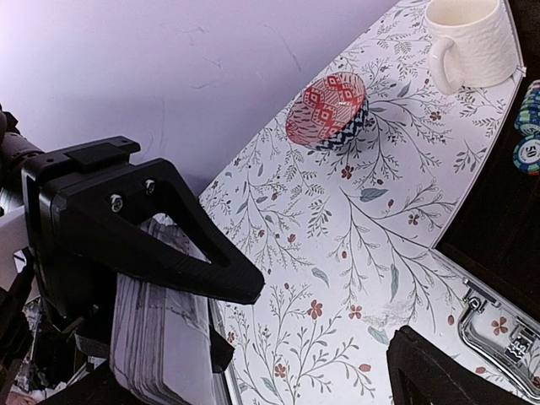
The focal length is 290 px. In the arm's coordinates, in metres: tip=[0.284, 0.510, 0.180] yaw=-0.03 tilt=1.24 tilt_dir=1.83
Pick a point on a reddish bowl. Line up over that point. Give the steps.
Reddish bowl: at (326, 116)
Going straight down, the gripper lands at: (407, 361)
Offset right in the picture ≈ -0.016 m
Offset up in the picture ≈ 0.319 m
Picture right, in the arm's axes = (cos(yaw), sin(yaw)) = (cos(-0.03), sin(-0.03)) = (1.000, -0.030)
Picture up, in the arm's axes = (-sin(yaw), cos(yaw)) = (0.030, 1.000)
Move = offset right × picture right + offset up × picture up = -0.016 × (1.000, -0.030) + 0.319 × (0.030, 1.000) = (-0.006, 0.319) m
Goal = tip + move = (0.284, 0.510) + (-0.006, 0.319) = (0.278, 0.829) m
Length of the move = √((-0.006)² + 0.319²) = 0.319 m
Lined up to begin with (within 0.02 m)? 0.319 ≥ 0.02, so no
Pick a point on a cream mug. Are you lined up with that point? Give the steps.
Cream mug: at (473, 54)
Going straight down, the gripper lands at: (407, 361)
Offset right in the picture ≈ 0.179 m
Offset up in the picture ≈ 0.229 m
Picture right, in the arm's axes = (cos(yaw), sin(yaw)) = (cos(-0.03), sin(-0.03)) = (1.000, -0.030)
Picture up, in the arm's axes = (-sin(yaw), cos(yaw)) = (0.030, 1.000)
Move = offset right × picture right + offset up × picture up = 0.179 × (1.000, -0.030) + 0.229 × (0.030, 1.000) = (0.186, 0.224) m
Goal = tip + move = (0.284, 0.510) + (0.186, 0.224) = (0.470, 0.734) m
Length of the move = √(0.186² + 0.224²) = 0.291 m
Lined up (within 0.02 m)? 0.291 ≥ 0.02, so no
